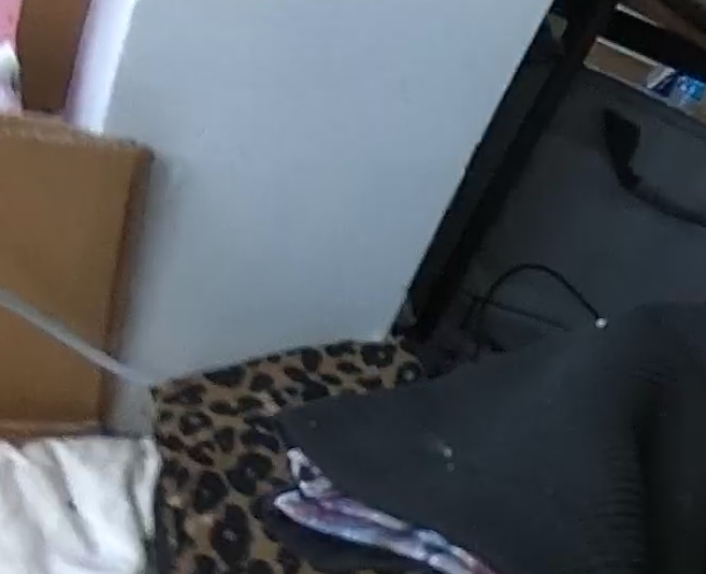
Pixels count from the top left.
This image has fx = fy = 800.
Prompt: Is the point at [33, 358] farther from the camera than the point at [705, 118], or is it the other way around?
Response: the point at [705, 118]

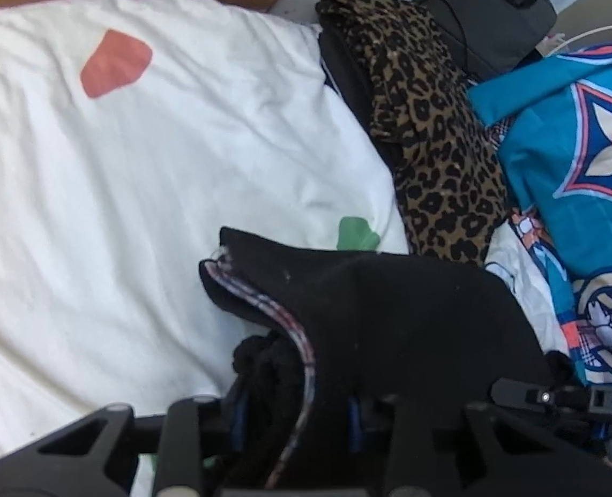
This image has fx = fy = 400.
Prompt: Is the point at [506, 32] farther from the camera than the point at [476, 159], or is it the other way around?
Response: the point at [506, 32]

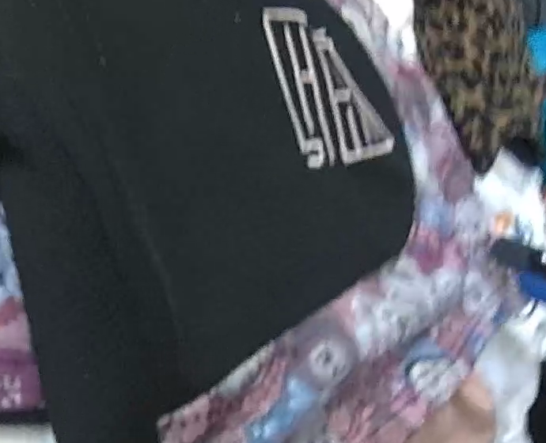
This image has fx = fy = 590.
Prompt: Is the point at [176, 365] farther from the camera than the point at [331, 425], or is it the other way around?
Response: the point at [331, 425]

